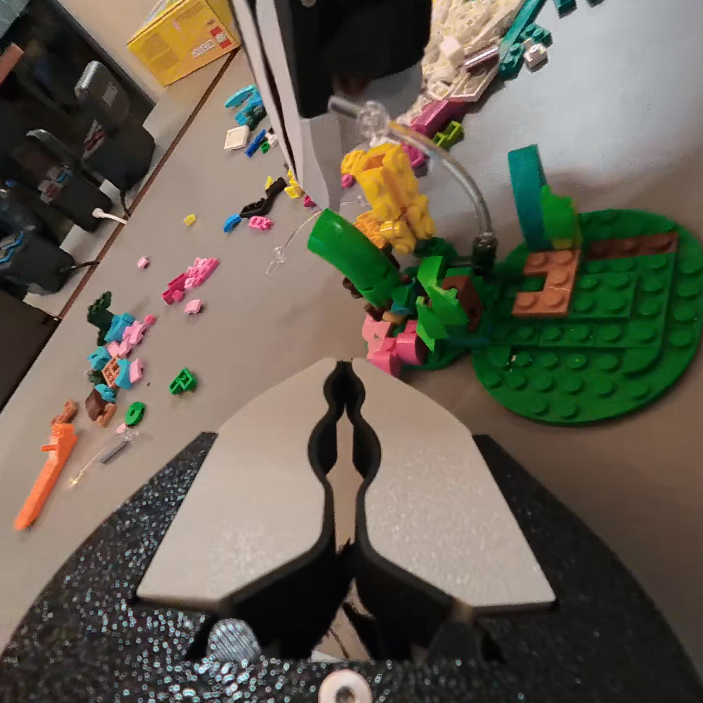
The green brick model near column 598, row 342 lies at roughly 13.3 centimetres from the camera.
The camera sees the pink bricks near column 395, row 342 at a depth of 16.8 centimetres.
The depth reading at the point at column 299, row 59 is 15.8 centimetres.
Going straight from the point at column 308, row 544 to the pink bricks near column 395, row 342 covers 10.7 centimetres.
